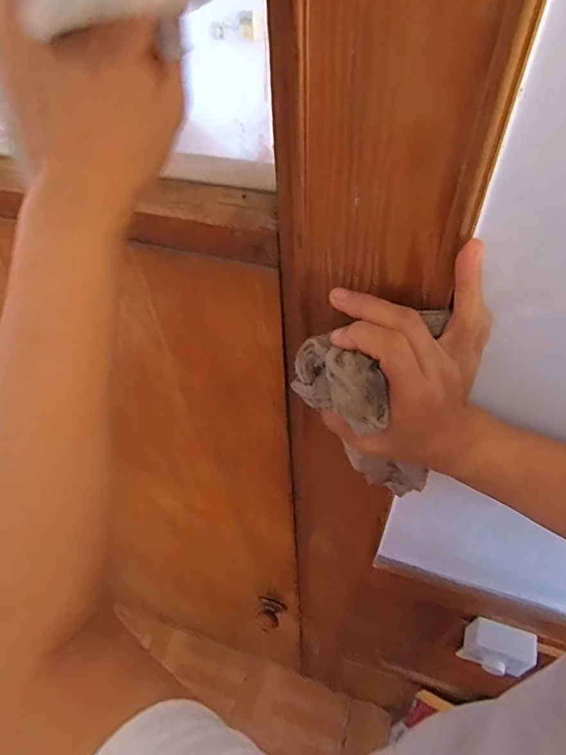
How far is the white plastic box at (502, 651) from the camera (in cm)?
75.7
